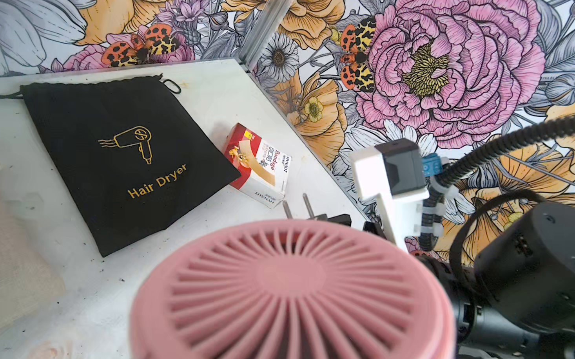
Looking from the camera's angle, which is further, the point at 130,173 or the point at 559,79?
the point at 559,79

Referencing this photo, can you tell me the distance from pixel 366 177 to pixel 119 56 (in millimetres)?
526

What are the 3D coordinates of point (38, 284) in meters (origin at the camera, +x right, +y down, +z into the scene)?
(-0.230, 0.091, 0.255)

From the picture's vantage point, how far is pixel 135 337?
0.188 ft

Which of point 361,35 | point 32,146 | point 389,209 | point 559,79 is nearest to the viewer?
point 389,209

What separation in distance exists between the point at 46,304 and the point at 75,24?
1.199 feet

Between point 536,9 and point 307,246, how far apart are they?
637 mm

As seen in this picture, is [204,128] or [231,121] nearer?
[204,128]

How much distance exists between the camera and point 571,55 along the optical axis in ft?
1.445

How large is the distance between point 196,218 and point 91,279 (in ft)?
0.475

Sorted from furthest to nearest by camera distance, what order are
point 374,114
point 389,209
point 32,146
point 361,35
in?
point 374,114
point 361,35
point 32,146
point 389,209

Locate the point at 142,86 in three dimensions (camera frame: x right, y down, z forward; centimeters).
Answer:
(-25.2, -15.2, 45.9)

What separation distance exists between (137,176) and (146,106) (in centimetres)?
12.6

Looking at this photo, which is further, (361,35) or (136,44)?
(361,35)

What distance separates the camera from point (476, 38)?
1.638 feet

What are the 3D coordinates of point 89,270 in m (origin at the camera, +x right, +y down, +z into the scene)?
(-0.228, 0.098, 0.315)

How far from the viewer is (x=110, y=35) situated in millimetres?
448

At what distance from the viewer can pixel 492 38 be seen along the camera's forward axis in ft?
1.598

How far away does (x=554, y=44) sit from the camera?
44.6 cm

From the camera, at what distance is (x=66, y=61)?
0.429 m

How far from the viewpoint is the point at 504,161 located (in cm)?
55.2

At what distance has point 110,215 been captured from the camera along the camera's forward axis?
1.138 feet

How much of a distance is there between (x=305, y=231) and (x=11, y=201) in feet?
1.256
